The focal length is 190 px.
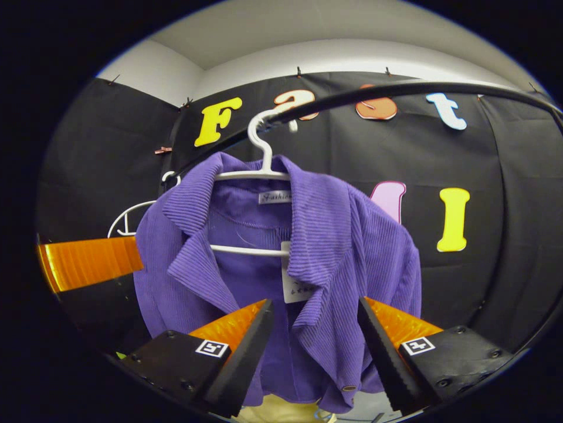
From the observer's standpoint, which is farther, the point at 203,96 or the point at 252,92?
the point at 203,96

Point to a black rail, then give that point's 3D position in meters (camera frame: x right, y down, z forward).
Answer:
[406, 91], at (0.104, -0.125, 0.106)

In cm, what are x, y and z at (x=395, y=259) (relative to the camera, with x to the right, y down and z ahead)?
(13.0, 6.4, 18.1)

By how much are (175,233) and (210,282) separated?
0.080 metres

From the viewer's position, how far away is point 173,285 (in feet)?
0.585

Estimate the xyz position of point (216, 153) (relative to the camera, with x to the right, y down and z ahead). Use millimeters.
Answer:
(-80, -77, 206)

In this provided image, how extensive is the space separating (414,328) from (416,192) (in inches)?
26.88

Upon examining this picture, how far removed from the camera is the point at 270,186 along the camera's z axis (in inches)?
8.52

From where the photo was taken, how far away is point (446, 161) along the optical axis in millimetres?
523

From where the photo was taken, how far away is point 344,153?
0.661m

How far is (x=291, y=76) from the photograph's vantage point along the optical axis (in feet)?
2.457

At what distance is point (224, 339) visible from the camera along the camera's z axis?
2.98 inches

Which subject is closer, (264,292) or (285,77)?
(264,292)

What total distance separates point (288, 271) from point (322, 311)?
0.068m

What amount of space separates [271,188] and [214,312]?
0.573ft

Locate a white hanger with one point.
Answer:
(267, 162)

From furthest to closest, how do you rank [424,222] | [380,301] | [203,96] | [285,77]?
[203,96], [285,77], [424,222], [380,301]

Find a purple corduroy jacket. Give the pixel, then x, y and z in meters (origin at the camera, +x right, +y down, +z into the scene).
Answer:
(318, 247), at (0.032, 0.035, 0.159)

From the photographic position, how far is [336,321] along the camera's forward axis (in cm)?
16.5

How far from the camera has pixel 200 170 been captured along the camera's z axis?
187 mm
